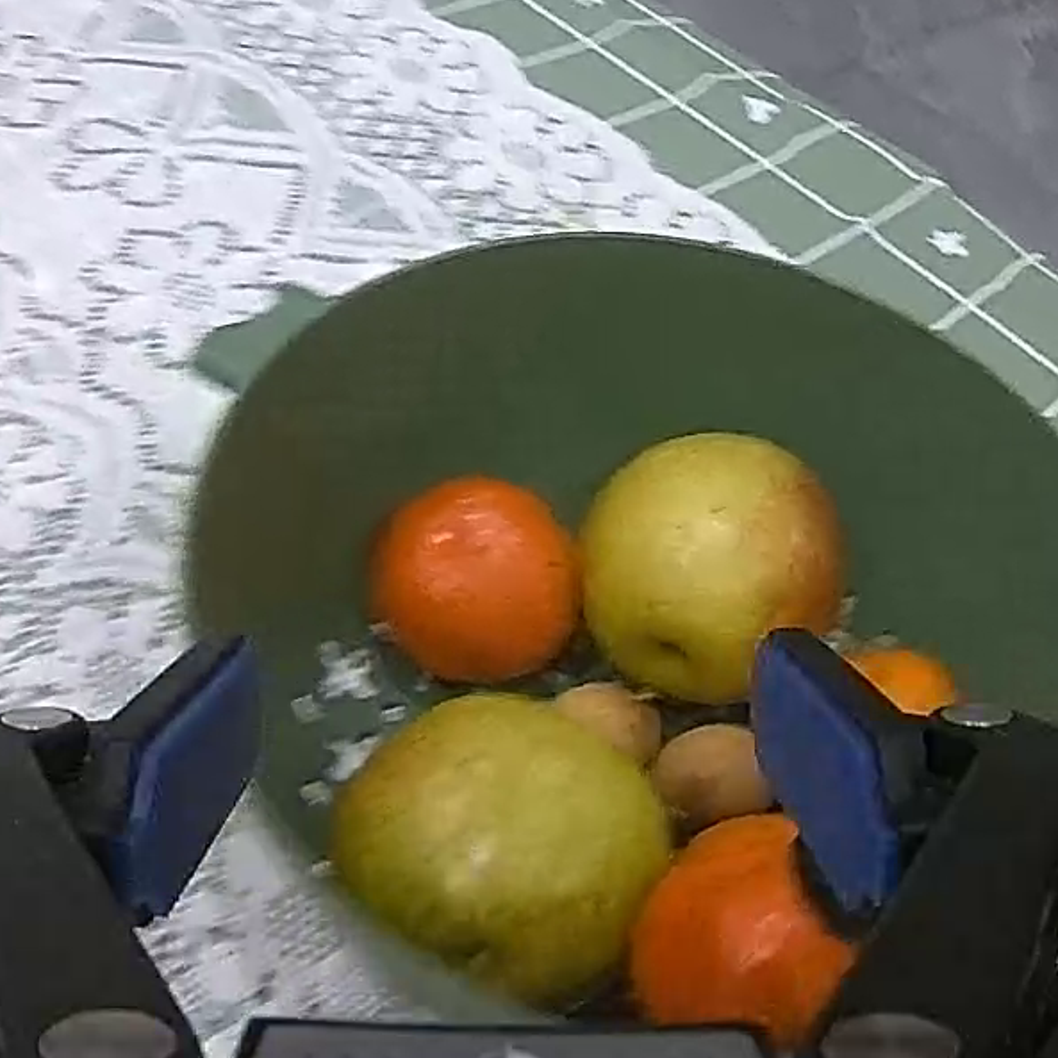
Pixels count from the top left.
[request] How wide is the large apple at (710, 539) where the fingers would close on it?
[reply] 59 millimetres
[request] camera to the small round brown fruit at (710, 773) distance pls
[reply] 275 millimetres
